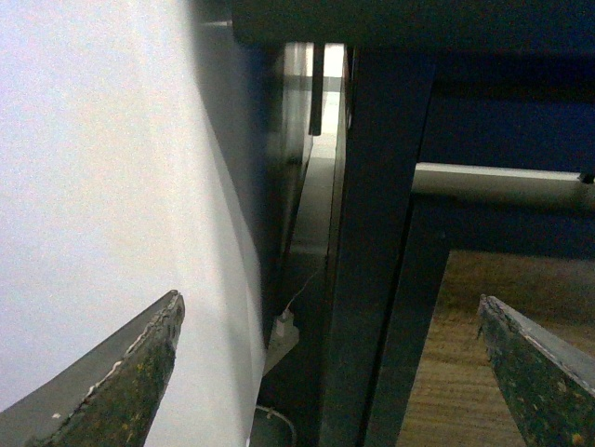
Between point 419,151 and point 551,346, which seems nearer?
point 551,346

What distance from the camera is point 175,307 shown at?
94 millimetres

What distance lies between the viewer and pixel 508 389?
0.088 metres

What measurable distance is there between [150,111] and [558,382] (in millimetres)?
176

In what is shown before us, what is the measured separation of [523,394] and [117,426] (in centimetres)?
8.7

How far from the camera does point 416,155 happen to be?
22.7 cm

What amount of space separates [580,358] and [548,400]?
1.1 cm

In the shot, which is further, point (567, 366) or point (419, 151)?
point (419, 151)

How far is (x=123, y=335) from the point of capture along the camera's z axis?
78mm

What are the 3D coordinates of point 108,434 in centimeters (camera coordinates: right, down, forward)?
(-3.5, 3.9, 6.9)

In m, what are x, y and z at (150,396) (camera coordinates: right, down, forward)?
(-0.033, 0.038, 0.083)

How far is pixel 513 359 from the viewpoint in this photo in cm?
8.5

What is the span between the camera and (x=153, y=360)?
83 millimetres

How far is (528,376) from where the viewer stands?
8.1 cm

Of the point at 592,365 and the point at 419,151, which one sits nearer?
the point at 592,365

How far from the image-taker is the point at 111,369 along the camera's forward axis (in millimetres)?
69
